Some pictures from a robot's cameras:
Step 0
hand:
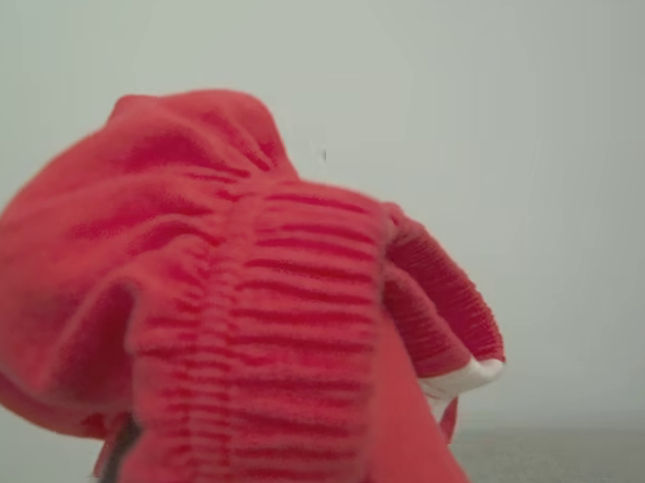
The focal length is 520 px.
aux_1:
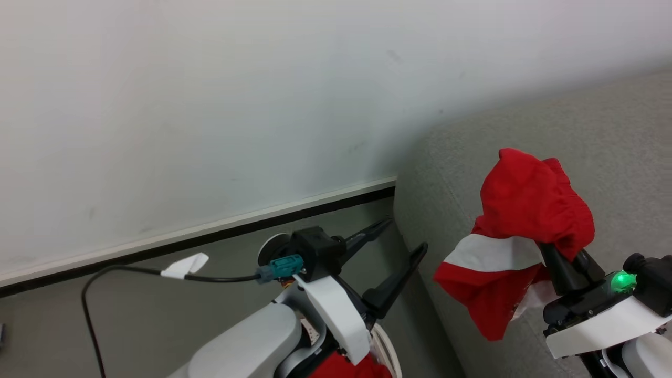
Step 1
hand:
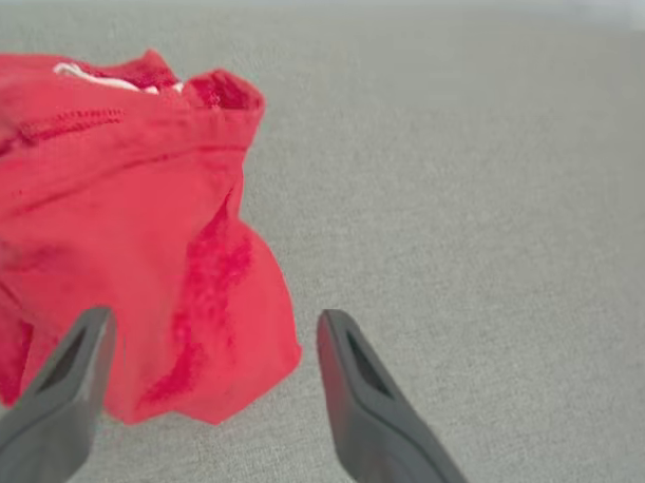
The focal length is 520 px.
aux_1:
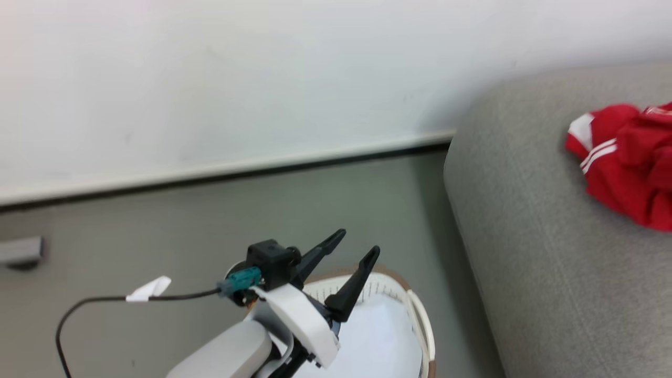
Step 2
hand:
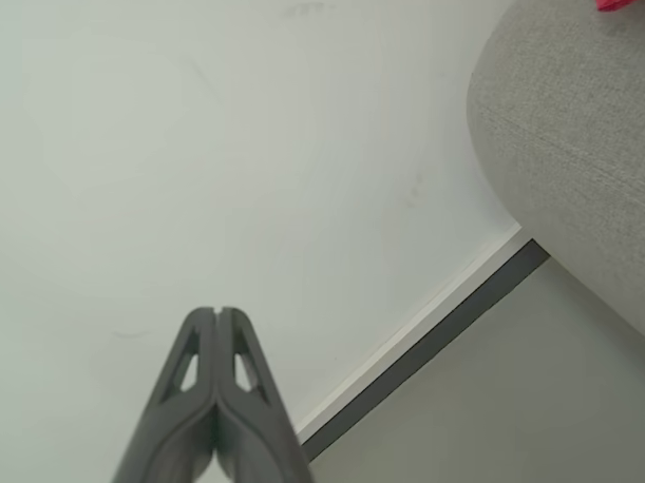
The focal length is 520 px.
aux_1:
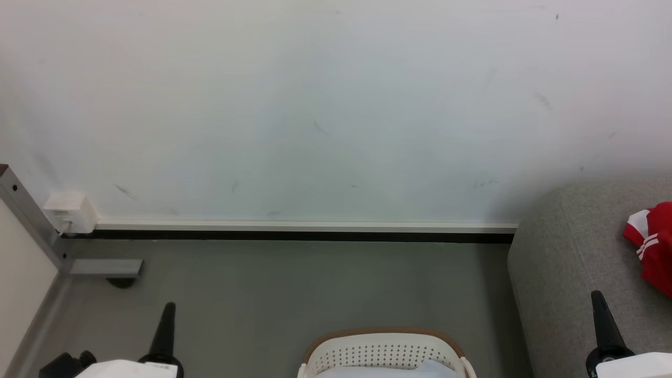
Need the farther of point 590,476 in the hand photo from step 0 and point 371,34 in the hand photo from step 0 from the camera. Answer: point 371,34 in the hand photo from step 0
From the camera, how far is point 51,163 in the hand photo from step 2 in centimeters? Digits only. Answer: 51
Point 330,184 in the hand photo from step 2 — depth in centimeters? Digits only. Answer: 59
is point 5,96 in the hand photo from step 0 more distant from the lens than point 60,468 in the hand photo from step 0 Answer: No
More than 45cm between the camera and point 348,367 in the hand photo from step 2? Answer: Yes
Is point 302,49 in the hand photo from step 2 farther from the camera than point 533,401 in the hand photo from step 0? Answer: No
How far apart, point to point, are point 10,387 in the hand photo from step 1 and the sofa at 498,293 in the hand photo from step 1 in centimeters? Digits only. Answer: 29
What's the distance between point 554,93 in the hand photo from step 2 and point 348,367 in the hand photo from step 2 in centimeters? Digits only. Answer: 47
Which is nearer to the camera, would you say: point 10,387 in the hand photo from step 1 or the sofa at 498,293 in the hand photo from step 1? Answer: point 10,387 in the hand photo from step 1
